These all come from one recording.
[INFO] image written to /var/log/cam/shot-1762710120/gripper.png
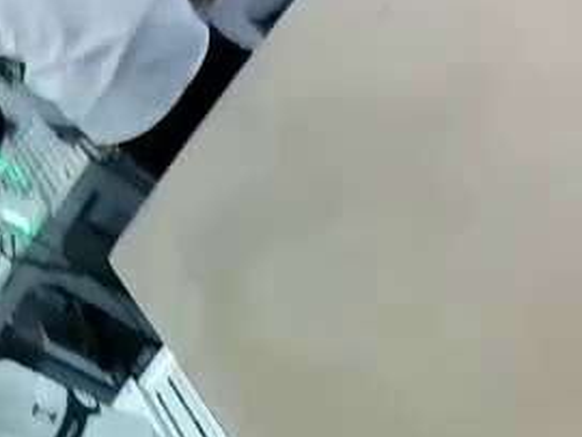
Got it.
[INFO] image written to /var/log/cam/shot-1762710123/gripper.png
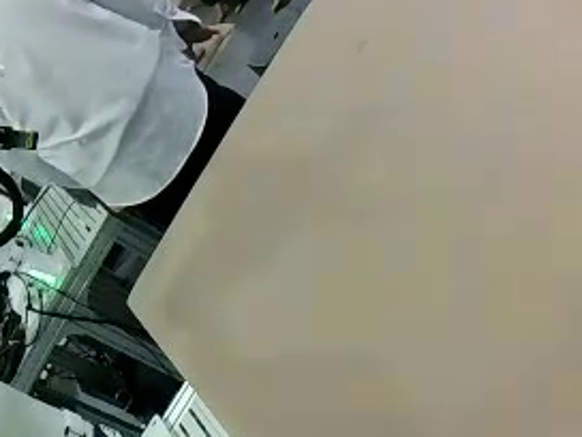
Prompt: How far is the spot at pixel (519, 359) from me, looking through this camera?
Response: approximately 57.1 centimeters

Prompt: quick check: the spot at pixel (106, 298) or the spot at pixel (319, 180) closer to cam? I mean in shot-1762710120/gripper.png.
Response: the spot at pixel (319, 180)

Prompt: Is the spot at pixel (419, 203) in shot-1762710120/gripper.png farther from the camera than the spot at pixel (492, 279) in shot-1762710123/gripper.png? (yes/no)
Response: yes

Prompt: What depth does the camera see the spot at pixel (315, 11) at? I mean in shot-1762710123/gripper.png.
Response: approximately 123.2 centimeters

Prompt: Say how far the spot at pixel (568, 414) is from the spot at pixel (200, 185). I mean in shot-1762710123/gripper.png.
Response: approximately 82.2 centimeters

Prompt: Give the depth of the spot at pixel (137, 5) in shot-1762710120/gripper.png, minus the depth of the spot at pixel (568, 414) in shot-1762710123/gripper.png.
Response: 88.1 centimeters

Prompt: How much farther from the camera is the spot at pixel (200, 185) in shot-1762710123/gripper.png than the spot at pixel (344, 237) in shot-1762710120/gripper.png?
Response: 44.1 centimeters

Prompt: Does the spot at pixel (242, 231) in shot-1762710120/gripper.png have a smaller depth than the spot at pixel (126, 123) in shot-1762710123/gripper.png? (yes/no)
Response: yes

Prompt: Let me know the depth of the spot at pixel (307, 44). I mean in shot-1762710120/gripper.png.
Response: approximately 109.1 centimeters

